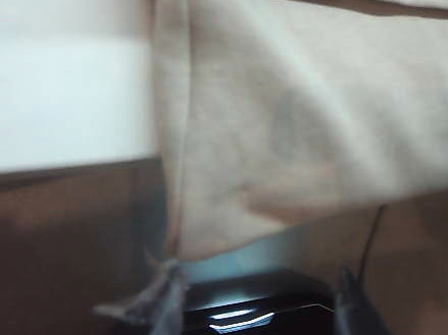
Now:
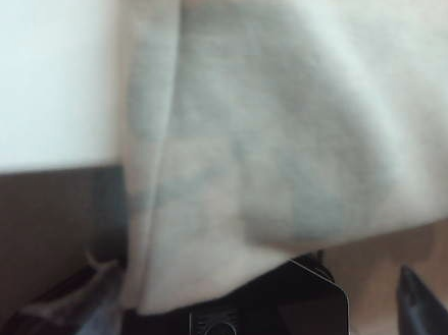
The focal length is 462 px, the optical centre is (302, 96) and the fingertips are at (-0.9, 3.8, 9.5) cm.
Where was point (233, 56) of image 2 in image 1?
[226, 76]
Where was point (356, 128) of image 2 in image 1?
[319, 121]
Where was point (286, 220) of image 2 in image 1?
[275, 190]
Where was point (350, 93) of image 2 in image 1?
[312, 96]
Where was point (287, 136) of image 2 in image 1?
[269, 129]
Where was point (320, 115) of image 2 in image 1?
[292, 113]
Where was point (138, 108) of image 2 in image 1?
[166, 114]
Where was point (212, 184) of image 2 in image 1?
[220, 163]
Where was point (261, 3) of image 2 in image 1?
[242, 40]
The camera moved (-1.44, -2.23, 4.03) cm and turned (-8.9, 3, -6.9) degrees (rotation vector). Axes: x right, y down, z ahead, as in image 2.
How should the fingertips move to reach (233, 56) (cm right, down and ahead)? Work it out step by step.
Same point in image 1: (226, 76)
Lens distortion: small
Corrected for the turn = (226, 76) rotated by (8.9, -3, 6.9) degrees = (207, -8)
Shift in y = -8 - 56 = -64 px
Pixels from centre = -8 - 96 = -104 px
Depth = (focal length * move down - pixels from centre * move ahead) / shift = (462 * (-2.23) - (-104) * 4.03) / (-64) = (-1030.26 - (-419.12)) / (-64) = -611.14 / (-64) = 9.5 cm
Right of the camera = (x - centre x) * depth / focal length = (233 - 302) * 9.5 / 462 = -1.4 cm
Down from the camera = (y - centre y) * depth / focal length = (56 - 96) * 9.5 / 462 = -0.8 cm
Offset = (right, down, depth) - fingertips = (-1.4, -0.8, 9.5) - (-0.9, 3.8, 9.5) = (-0.5, -4.6, 0.0) cm
Between the fingers? no
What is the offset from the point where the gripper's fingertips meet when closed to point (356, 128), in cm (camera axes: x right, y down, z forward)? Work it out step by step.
Same point in image 1: (319, 121)
Lens distortion: small
Corrected for the turn = (319, 121) rotated by (8.9, -3, 6.9) degrees = (296, 50)
Shift in y = 50 - 128 = -78 px
Pixels from centre = 50 - 96 = -46 px
Depth = (focal length * move down - pixels from centre * move ahead) / shift = (462 * (-2.23) - (-46) * 4.03) / (-78) = (-1030.26 - (-185.38)) / (-78) = -844.88 / (-78) = 10.8 cm
Right of the camera = (x - centre x) * depth / focal length = (356 - 302) * 10.8 / 462 = 1.3 cm
Down from the camera = (y - centre y) * depth / focal length = (128 - 96) * 10.8 / 462 = 0.7 cm
Offset = (right, down, depth) - fingertips = (1.3, 0.7, 10.8) - (-0.9, 3.8, 9.5) = (2.2, -3.1, 1.3) cm
Between the fingers? no
